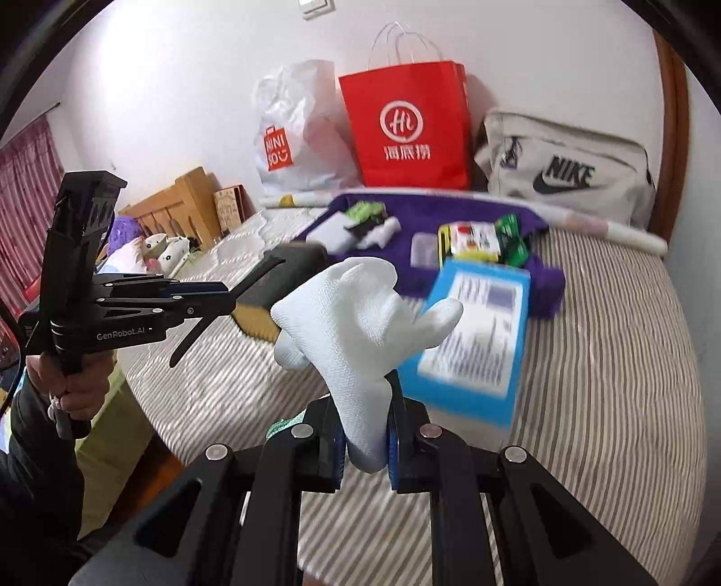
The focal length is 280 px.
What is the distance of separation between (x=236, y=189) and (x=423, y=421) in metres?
1.040

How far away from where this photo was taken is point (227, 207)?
0.918 m

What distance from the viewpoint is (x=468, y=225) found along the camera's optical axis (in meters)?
0.344

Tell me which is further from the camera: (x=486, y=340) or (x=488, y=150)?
(x=488, y=150)

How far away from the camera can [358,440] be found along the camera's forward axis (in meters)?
0.088

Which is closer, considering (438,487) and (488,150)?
(438,487)

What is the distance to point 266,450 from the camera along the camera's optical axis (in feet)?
0.220

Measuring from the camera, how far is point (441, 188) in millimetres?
506

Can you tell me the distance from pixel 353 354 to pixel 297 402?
18.4 cm

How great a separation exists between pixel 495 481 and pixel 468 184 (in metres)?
0.541

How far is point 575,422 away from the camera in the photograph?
0.175 metres

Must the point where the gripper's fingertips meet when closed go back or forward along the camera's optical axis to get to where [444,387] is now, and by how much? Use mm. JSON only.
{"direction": "forward", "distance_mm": 41}

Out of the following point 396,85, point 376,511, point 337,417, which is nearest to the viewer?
point 337,417

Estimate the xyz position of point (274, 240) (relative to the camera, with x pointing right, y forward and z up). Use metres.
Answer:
(-0.179, 0.511, 0.130)

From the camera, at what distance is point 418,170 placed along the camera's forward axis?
1.640 feet

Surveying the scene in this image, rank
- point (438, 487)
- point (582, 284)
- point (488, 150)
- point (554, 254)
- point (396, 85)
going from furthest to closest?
point (488, 150) > point (396, 85) > point (554, 254) > point (582, 284) > point (438, 487)

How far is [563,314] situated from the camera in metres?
0.259

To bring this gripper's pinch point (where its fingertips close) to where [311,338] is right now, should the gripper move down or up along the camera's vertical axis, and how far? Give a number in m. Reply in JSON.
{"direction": "up", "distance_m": 0.025}

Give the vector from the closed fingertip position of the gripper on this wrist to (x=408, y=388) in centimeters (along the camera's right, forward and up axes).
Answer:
(2.7, 4.8, -1.7)

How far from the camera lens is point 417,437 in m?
0.077

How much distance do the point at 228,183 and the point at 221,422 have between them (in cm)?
95.5

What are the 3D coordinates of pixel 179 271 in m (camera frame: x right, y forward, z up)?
(-0.880, 1.087, 0.168)

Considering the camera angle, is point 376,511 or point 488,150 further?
point 488,150

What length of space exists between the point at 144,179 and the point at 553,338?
1.888m

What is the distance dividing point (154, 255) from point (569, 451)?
5.141 feet

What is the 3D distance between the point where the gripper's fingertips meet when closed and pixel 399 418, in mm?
45

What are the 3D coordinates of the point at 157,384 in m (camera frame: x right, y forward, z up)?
(-0.291, 0.295, -0.108)
